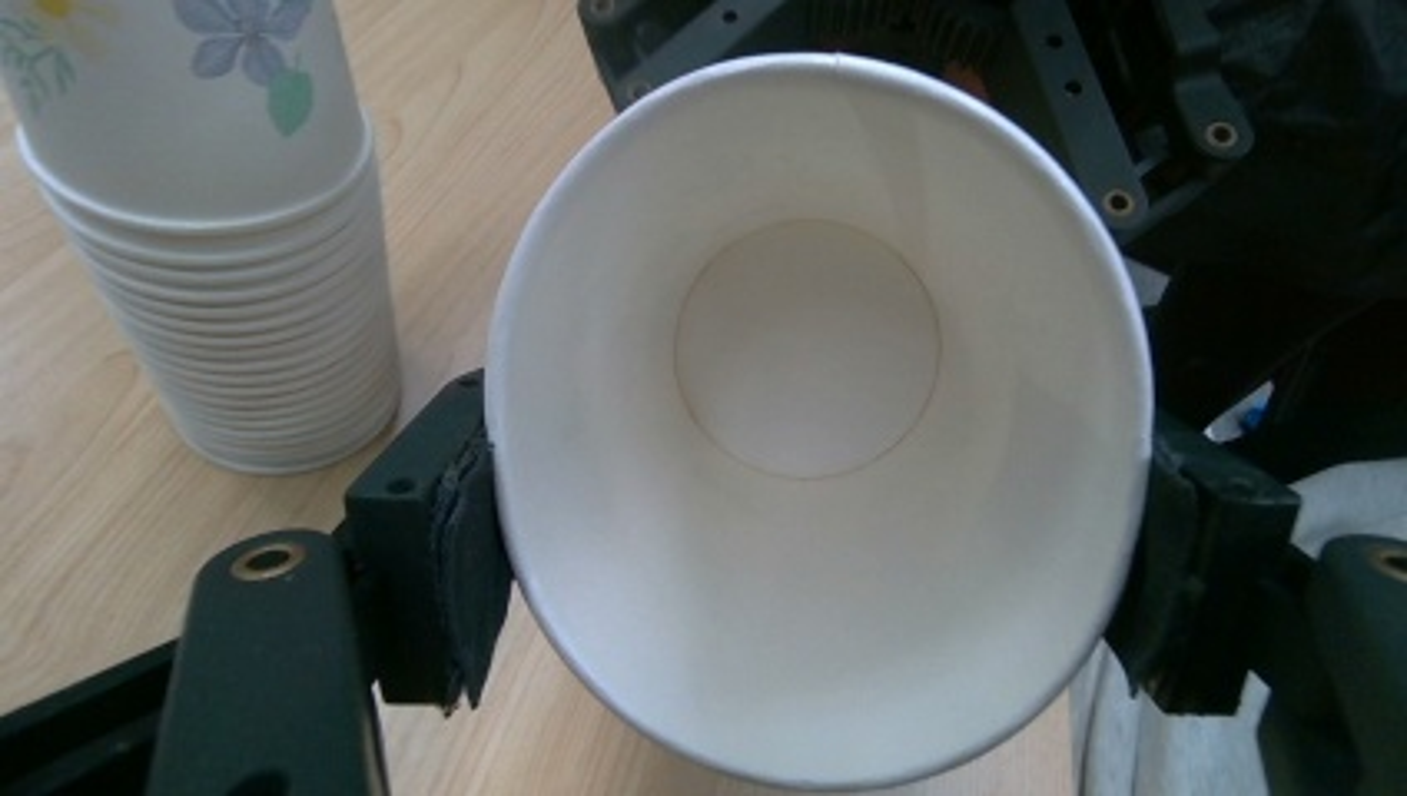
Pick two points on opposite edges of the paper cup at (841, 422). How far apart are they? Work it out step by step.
True size ≈ 7.0 cm
Edge pixels: (489, 422), (1149, 422)
Apparent size = 1149 - 489 = 660 px
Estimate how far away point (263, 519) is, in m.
0.220
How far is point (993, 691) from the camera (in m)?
0.079
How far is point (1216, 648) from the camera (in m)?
0.070
